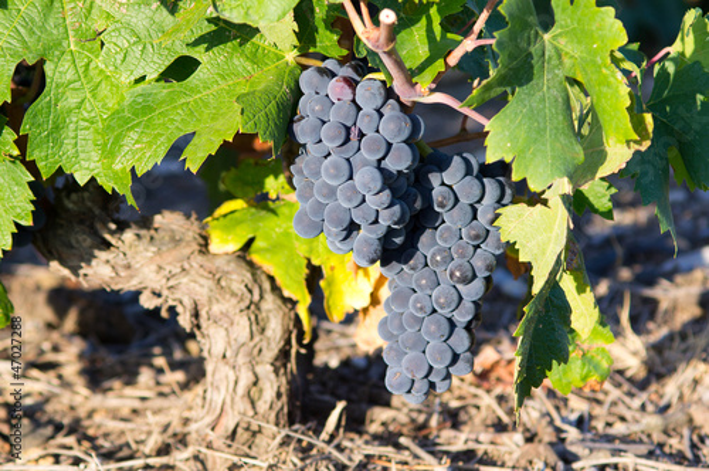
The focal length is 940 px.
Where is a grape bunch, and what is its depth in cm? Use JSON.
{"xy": [441, 274], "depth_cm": 50.8}
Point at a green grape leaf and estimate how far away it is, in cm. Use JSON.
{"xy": [207, 102], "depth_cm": 49.1}
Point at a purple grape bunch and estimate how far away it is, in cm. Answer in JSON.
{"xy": [399, 219], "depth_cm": 47.1}
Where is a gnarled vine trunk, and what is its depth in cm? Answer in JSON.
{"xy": [199, 304], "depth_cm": 62.9}
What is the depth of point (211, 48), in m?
0.493
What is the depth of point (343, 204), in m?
0.468
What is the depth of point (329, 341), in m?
0.841
